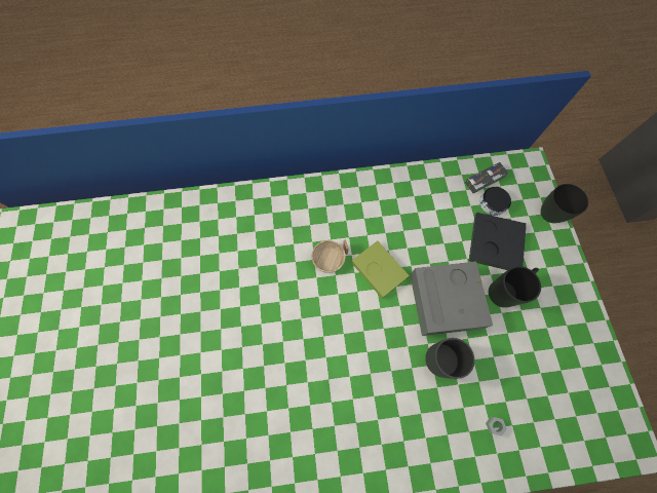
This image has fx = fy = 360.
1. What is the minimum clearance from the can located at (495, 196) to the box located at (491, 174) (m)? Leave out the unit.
0.014
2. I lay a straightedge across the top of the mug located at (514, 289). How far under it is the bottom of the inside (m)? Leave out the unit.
0.110
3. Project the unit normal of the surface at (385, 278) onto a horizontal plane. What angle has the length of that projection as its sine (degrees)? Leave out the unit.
1
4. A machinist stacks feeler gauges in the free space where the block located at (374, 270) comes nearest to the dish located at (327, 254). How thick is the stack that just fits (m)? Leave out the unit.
0.020
